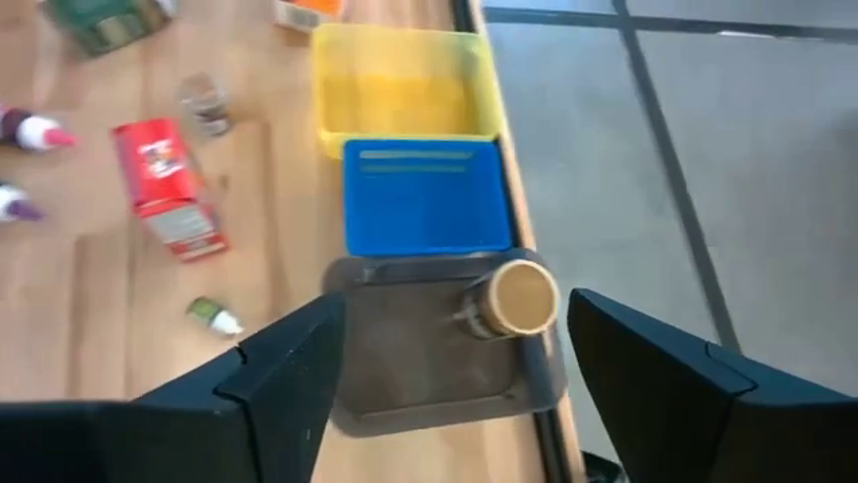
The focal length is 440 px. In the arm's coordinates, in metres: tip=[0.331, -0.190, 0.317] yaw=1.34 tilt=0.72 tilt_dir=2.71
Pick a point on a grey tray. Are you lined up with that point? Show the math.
Grey tray: pixel (401, 362)
Where the gripper would land if it went straight down: (375, 372)
Gap right in the image ≈ 0.025 m
Gap up in the image ≈ 0.009 m
Image right, in the arm's axes = (cos(yaw), sin(yaw)) = (cos(1.34), sin(1.34)) = (0.229, 0.973)
Image up, in the arm's axes = (-sin(yaw), cos(yaw)) = (-0.973, 0.229)
Move = gap right × image right + gap up × image up = 0.025 × (0.229, 0.973) + 0.009 × (-0.973, 0.229) = (-0.003, 0.026) m
Target = tip + move = (0.331, -0.190) + (-0.003, 0.026) = (0.328, -0.164) m
Length of the move = √((-0.003)² + 0.026²) = 0.026 m
Lined up (within 0.02 m)? 0.026 ≥ 0.02, so no
